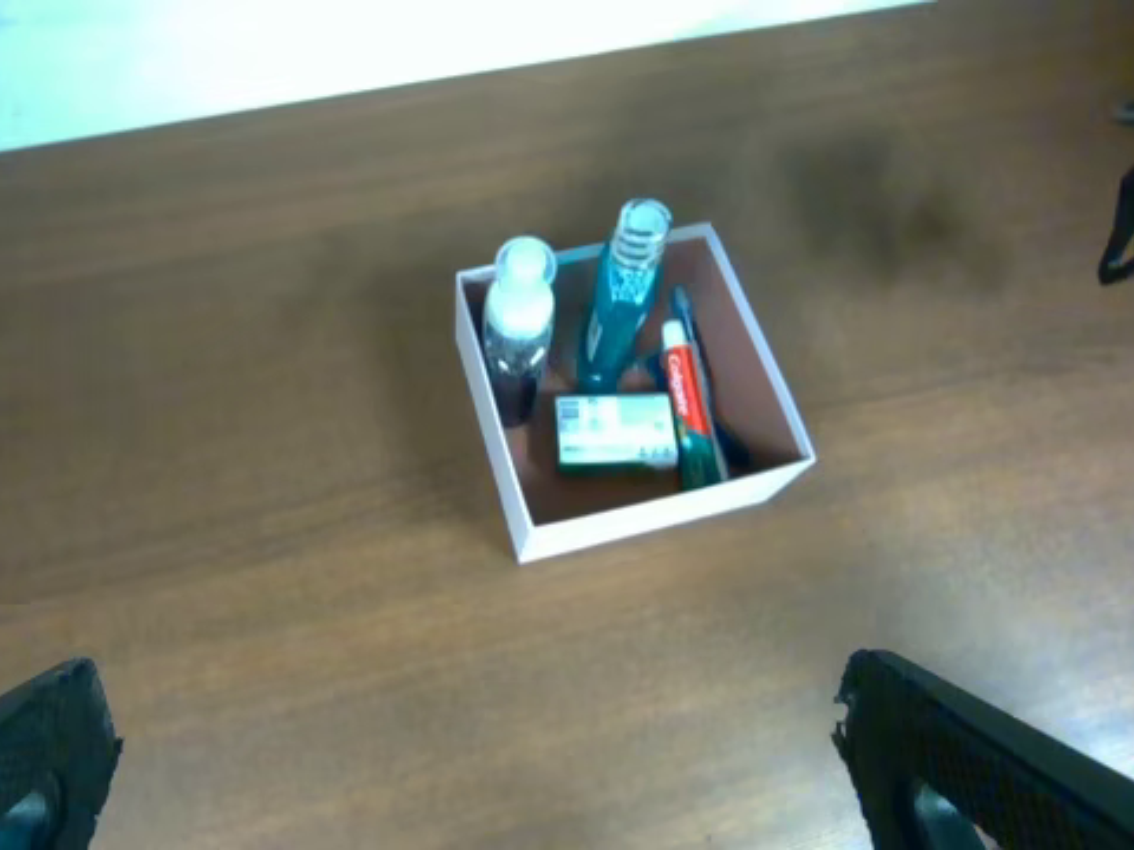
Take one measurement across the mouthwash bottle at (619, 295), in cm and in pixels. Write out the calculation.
Real size ~ 3.8 cm
Endpoints: (595, 290), (652, 304)
Size in pixels = sqrt((652 - 595)**2 + (304 - 290)**2) = 59 px
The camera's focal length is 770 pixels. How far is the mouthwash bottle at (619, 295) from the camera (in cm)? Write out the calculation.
Depth = focal length * real size / size in pixels = 770 * 3.8 / 59 = 49.6 cm
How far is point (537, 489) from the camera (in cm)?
56.8
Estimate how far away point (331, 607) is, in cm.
53.4
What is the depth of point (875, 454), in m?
0.59
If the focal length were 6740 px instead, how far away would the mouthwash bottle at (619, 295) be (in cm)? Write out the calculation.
Depth = focal length * real size / size in pixels = 6740 * 3.8 / 59 = 434.1 cm
